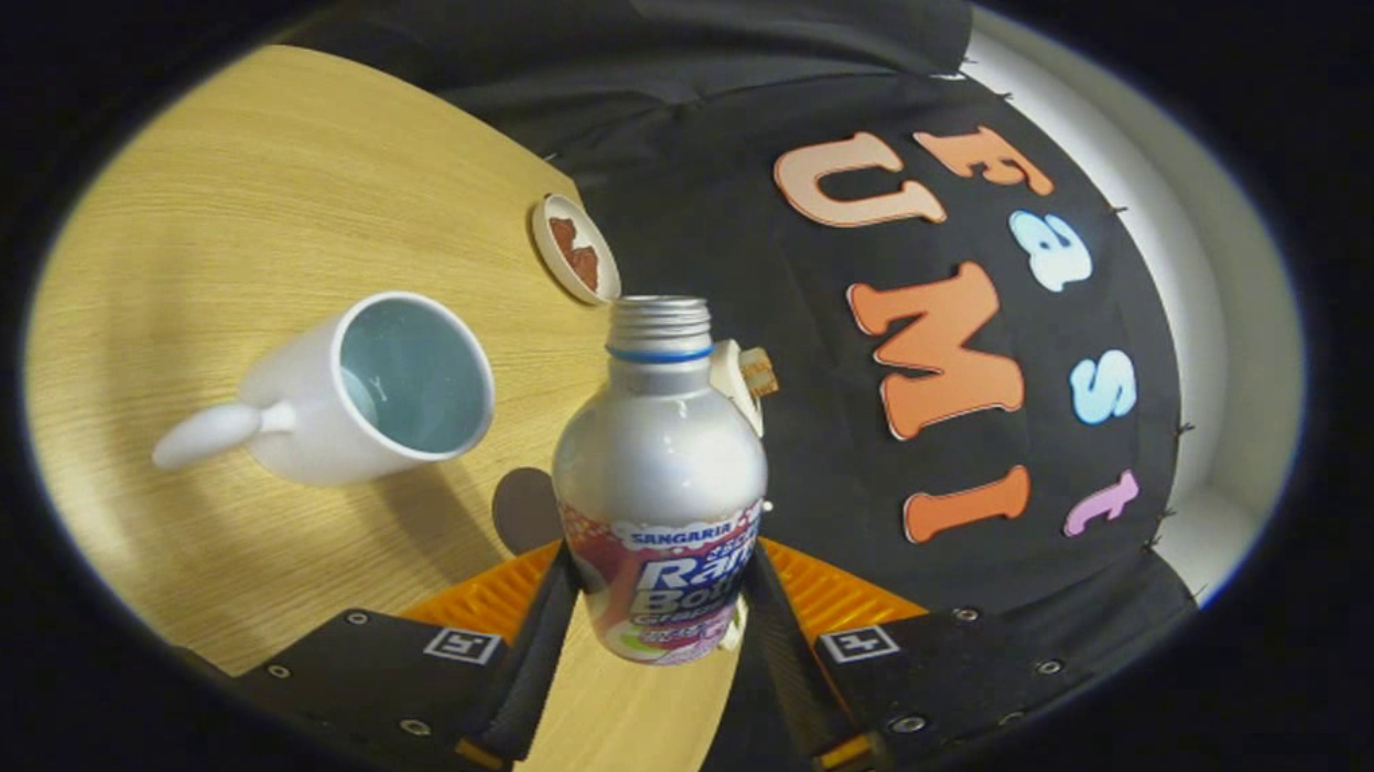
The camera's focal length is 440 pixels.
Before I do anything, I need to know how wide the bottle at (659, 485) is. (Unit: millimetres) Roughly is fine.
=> about 60 millimeters
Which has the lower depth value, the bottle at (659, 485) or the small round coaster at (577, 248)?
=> the bottle
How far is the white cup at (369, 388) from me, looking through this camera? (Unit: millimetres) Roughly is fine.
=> about 197 millimeters
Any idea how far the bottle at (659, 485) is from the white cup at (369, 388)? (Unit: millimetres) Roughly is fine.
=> about 181 millimeters
